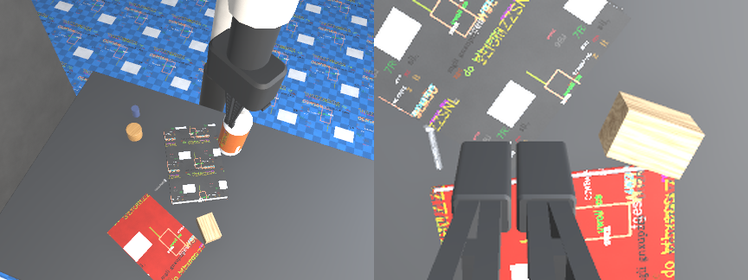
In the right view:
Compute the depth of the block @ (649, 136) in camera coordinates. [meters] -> 0.337 meters, roughly.
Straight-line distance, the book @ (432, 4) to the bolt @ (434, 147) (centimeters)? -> Roughly 11.3 centimeters.
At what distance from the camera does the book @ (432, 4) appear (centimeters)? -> Maybe 28.6 centimeters.
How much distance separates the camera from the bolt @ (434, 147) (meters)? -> 0.354 meters, roughly.
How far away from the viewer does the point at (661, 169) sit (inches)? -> About 13.8 inches.
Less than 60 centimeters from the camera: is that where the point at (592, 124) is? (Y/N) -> Y.
